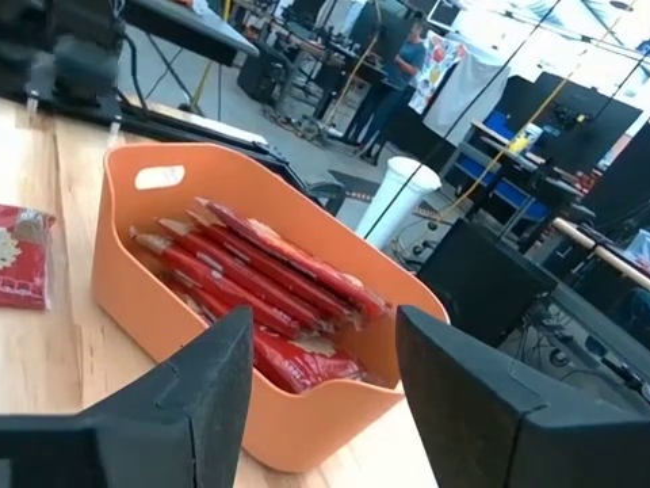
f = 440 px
distant one of the basket located at column 129, row 258, the spot at pixel column 443, row 286:
the spot at pixel column 443, row 286
depth to the spot at pixel column 489, row 327:
2.71 meters
measured depth of the spot at pixel column 516, row 313:
2.63 meters
distance from camera to the spot at pixel column 561, row 250:
2.93 meters
